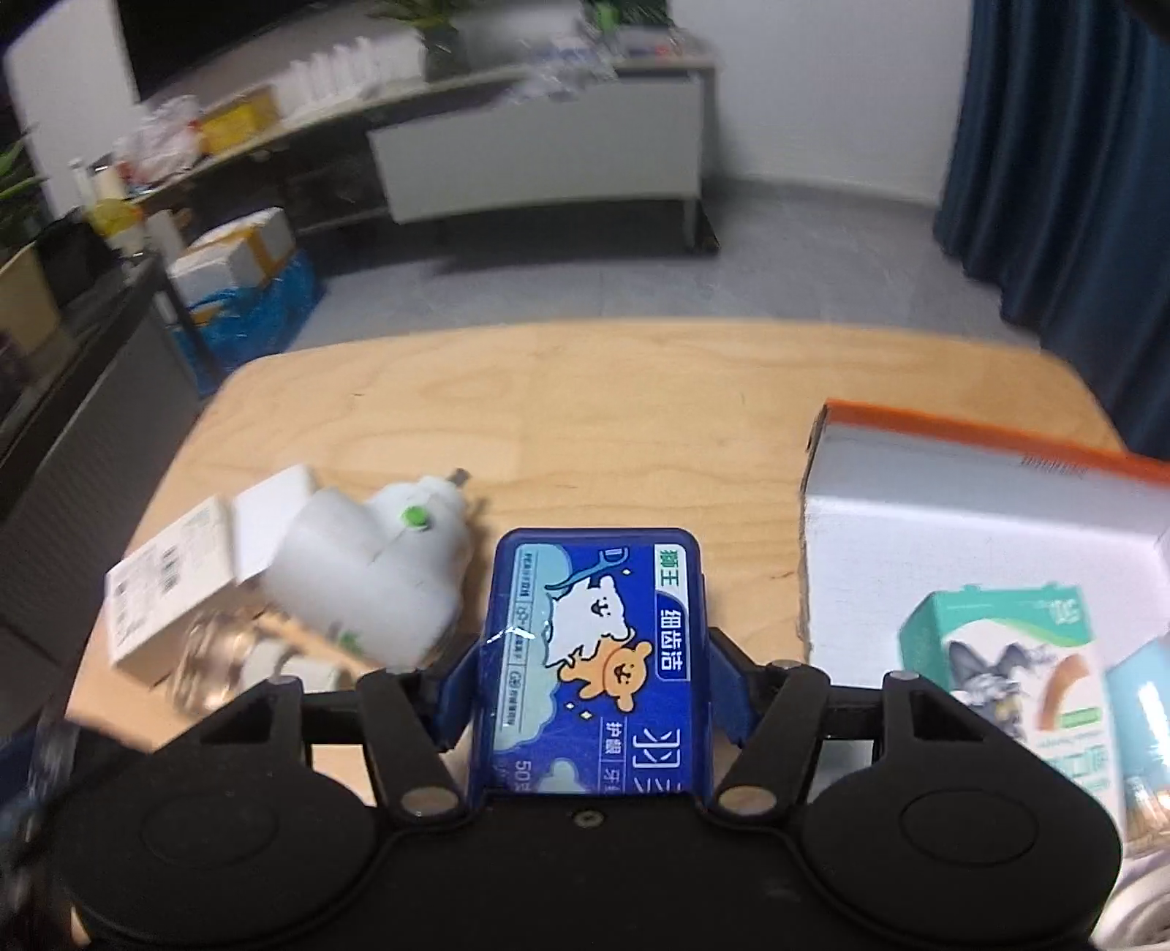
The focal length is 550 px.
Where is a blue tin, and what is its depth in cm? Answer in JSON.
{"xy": [594, 698], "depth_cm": 11.3}
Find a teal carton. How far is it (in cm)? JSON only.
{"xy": [1017, 655], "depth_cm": 12.1}
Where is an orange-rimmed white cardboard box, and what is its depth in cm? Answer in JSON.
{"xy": [920, 506], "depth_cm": 18.7}
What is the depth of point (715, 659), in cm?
11.5
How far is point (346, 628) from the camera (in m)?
0.149
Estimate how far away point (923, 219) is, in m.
1.178
